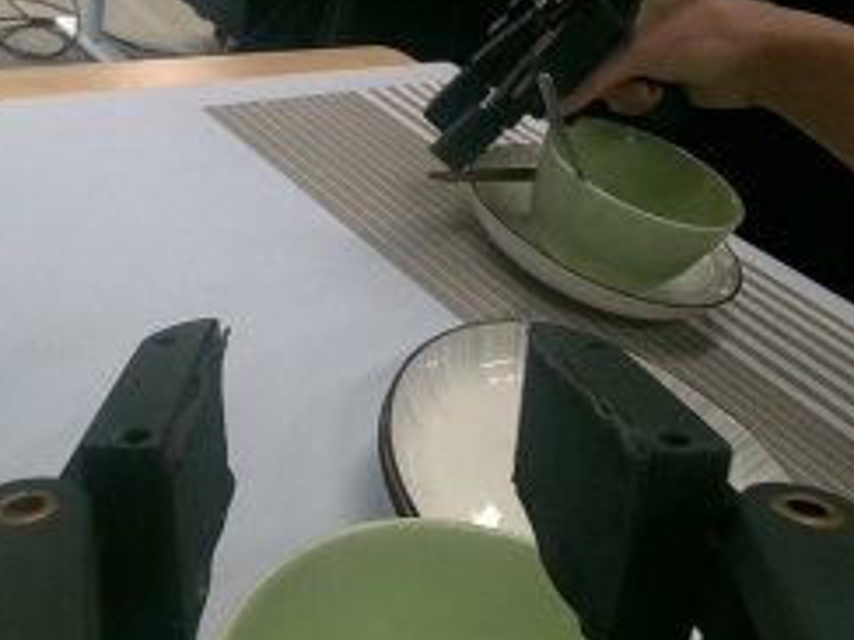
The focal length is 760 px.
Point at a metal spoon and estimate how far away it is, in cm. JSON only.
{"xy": [558, 134], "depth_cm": 42.5}
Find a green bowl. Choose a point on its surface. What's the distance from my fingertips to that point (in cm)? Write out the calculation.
Where the fingertips would meet: at (392, 407), depth ≈ 11.2 cm
Green bowl: at (631, 218), depth ≈ 39.9 cm
Forward = object depth - fingertip depth = 39.9 - 11.2 = 28.7 cm
Right of the fingertips ≈ 15.2 cm
Down from the fingertips ≈ -9.5 cm
Distance = √(forward² + right² + down²) = √(28.7² + 15.2² + (-9.5)²) = 33.8 cm
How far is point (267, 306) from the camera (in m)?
0.375
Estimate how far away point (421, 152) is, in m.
0.554
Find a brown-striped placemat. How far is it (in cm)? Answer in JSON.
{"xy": [834, 396], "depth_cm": 45.2}
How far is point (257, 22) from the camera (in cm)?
193.9
